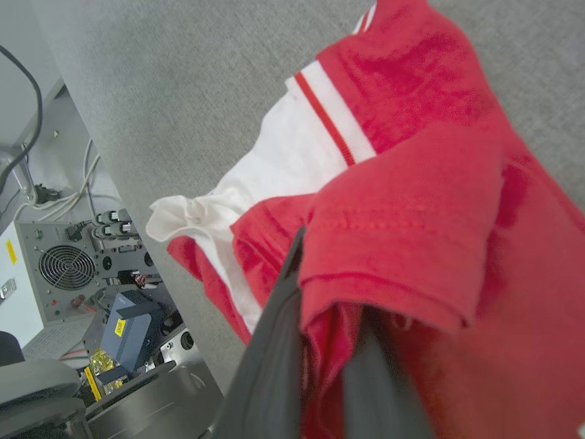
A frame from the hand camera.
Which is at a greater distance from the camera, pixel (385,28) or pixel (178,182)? pixel (178,182)
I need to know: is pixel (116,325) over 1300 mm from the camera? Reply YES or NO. NO.
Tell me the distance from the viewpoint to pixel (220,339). Looks like 191 mm.
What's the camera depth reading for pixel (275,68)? Maybe 169 mm.
